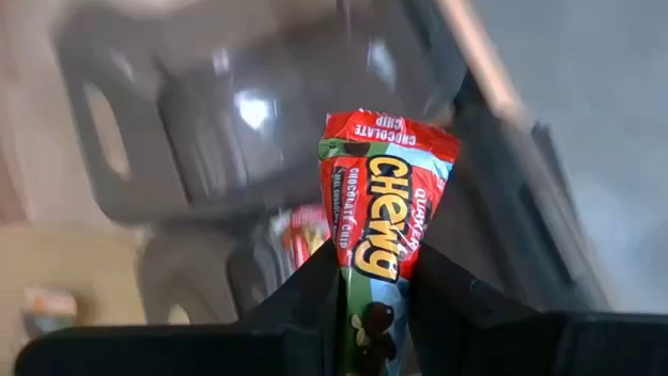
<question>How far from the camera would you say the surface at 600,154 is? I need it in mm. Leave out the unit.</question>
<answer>256</answer>
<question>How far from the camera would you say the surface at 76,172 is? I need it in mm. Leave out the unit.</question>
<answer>265</answer>
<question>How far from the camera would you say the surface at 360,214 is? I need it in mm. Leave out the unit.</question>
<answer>86</answer>
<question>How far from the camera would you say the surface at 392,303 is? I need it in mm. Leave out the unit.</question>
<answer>79</answer>
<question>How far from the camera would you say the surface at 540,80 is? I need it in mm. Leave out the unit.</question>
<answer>272</answer>
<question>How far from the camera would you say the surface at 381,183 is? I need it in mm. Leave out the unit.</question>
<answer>90</answer>
